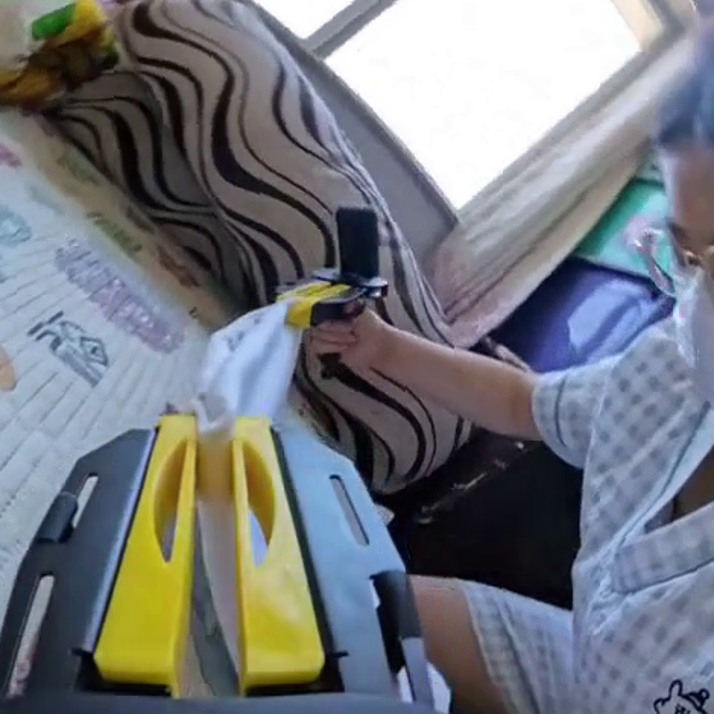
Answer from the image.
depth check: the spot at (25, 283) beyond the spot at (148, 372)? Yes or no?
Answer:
No.
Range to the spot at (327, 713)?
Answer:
1.8 inches.
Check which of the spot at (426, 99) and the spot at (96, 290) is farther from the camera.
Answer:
The spot at (426, 99).
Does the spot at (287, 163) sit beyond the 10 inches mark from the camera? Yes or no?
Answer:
Yes.
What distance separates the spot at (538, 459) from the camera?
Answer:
33.5 inches.
